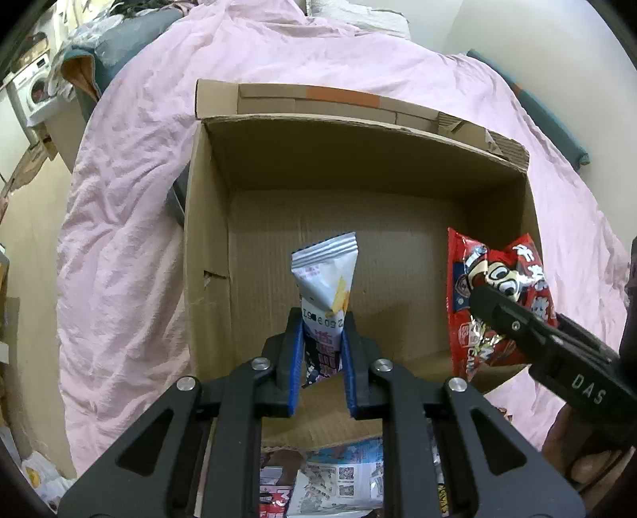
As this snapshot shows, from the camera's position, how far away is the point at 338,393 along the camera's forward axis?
16.6cm

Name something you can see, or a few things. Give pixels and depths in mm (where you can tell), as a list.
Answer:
- open cardboard box (208, 255): 133 mm
- washing machine (34, 85)
- pink duvet (127, 222): 212 mm
- red bag (493, 279): 118 mm
- small white snack packet (324, 274): 93 mm

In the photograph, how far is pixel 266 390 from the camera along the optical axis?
70 millimetres

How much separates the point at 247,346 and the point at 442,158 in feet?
0.715

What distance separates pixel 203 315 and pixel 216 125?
0.339 feet

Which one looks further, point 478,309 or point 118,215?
point 118,215

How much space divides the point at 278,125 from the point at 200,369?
13.4 centimetres

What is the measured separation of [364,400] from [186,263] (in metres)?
0.091

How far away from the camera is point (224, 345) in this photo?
155mm

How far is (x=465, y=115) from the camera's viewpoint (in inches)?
18.95

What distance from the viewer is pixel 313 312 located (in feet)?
0.331

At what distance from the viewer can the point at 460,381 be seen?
0.063 meters

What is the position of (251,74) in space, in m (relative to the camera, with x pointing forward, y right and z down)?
(0.348, -0.126, -0.333)

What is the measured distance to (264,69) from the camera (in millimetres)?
374

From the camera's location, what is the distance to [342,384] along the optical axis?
0.180 m

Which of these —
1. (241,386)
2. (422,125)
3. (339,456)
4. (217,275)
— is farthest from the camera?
(422,125)

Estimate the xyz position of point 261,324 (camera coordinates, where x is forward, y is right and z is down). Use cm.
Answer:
(19.5, -4.9, 5.8)

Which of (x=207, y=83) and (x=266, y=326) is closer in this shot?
(x=207, y=83)
